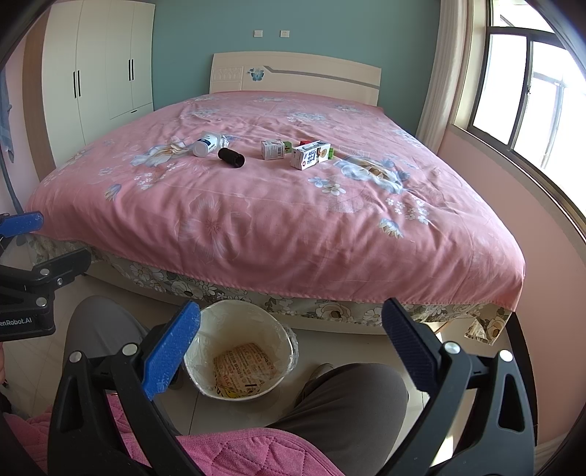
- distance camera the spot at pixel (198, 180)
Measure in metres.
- 0.438 m from the camera.
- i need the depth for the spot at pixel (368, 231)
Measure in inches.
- Its depth is about 15.4 in.
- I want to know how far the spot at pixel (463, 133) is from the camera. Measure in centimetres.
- Estimated at 133.6 cm.
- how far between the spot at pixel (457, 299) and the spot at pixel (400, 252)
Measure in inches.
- Best guess: 9.5 in.
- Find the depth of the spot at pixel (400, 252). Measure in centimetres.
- Maybe 38.1 cm.
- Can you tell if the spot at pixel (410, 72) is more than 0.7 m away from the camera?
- yes
